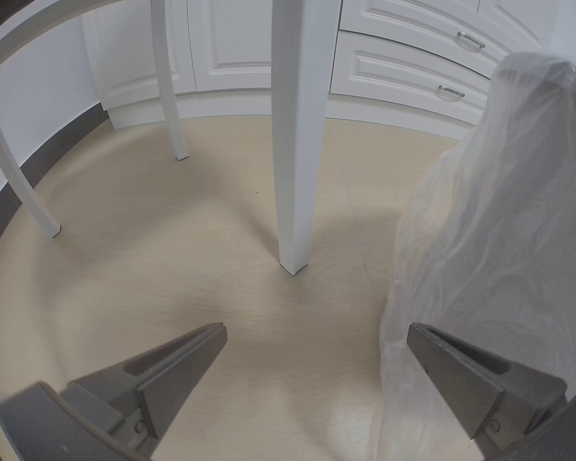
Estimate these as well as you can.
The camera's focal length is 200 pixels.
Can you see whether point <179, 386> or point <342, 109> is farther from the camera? point <342, 109>
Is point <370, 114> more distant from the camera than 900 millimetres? no
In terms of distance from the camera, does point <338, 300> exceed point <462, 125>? no
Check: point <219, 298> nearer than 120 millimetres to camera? no
